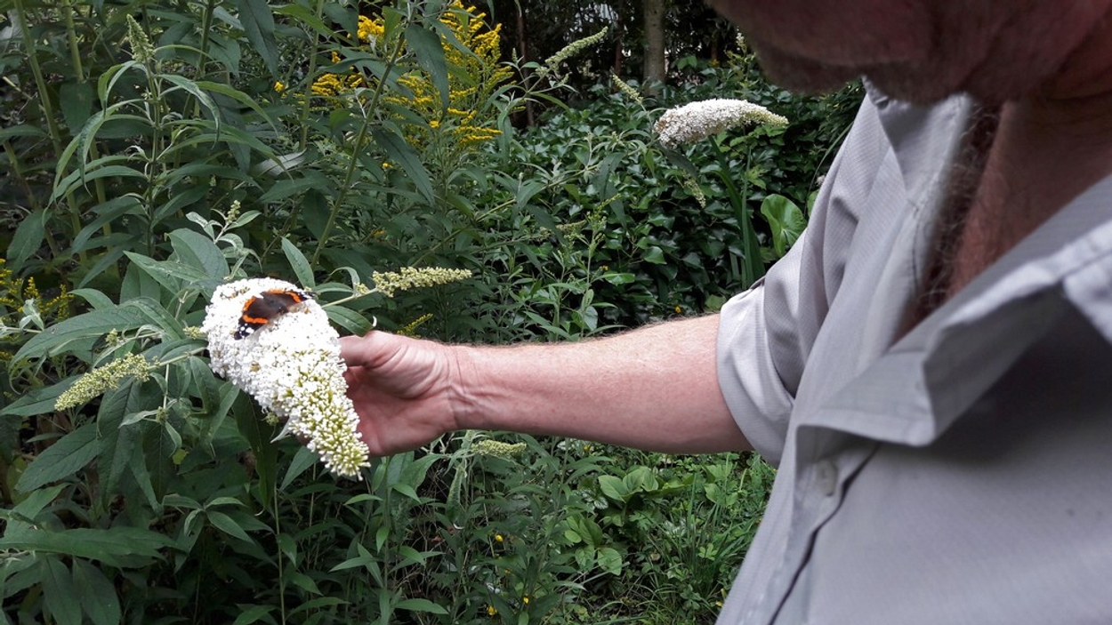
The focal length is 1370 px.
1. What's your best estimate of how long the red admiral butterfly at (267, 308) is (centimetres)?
6.3 cm.
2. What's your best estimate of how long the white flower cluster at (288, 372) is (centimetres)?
18.5 cm.
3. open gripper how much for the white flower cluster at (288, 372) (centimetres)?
8.2 cm.
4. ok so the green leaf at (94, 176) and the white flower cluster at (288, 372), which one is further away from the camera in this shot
The green leaf.
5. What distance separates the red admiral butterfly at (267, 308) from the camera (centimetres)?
112.7 cm.
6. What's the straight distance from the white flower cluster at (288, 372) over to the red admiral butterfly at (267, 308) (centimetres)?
6.5 cm.
